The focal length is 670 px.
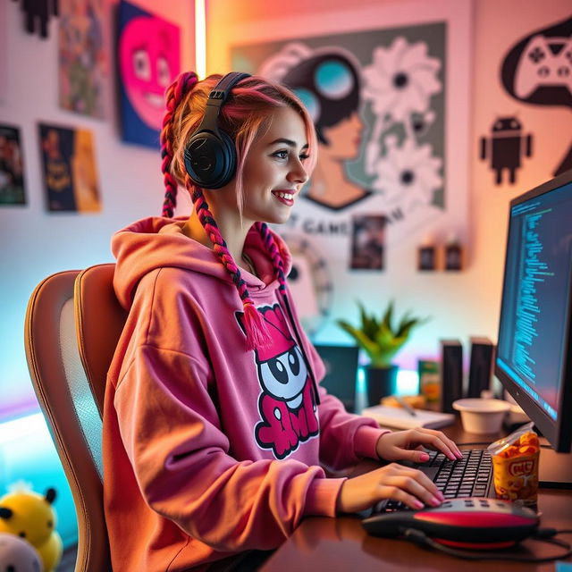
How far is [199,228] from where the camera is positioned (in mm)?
1178

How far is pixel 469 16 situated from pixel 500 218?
2.50ft

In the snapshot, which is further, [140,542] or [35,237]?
[35,237]

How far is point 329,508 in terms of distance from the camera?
0.84m

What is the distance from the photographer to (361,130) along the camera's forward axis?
2.72 m

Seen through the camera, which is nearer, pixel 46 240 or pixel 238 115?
pixel 238 115

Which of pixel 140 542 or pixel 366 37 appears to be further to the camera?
pixel 366 37

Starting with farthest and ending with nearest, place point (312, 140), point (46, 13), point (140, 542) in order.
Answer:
point (46, 13) > point (312, 140) > point (140, 542)

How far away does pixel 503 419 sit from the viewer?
142 cm

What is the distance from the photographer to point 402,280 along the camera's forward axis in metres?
2.70

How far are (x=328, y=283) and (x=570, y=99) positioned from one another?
3.76 ft

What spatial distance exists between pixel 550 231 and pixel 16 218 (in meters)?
1.57

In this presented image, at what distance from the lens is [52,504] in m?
2.02

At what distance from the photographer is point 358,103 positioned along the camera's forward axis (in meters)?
2.71

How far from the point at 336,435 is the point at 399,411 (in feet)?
1.11

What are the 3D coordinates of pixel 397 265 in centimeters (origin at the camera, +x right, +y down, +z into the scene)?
(45, -8, 271)

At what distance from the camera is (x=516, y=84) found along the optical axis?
248 cm

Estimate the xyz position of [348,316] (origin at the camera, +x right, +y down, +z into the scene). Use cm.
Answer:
(26, 13, 279)

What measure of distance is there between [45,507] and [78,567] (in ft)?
2.93

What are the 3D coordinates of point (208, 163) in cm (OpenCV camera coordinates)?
(-12, -20, 107)

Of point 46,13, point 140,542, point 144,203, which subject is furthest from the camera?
point 144,203

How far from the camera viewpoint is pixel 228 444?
0.95 meters

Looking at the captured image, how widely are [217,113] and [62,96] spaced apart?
1.26 meters
